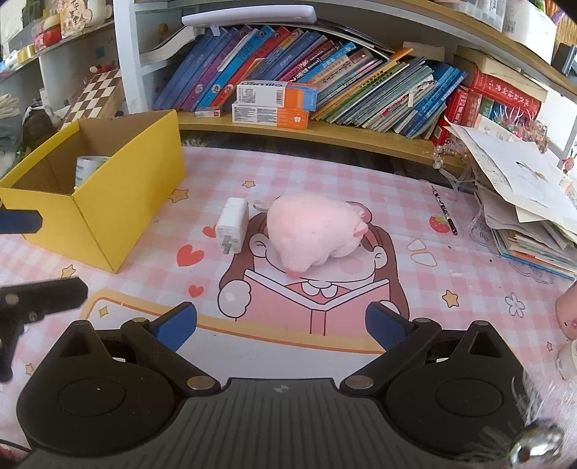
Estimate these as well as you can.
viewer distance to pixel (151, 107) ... 540mm
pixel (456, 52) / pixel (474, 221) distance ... 431mm
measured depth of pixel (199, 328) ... 249mm
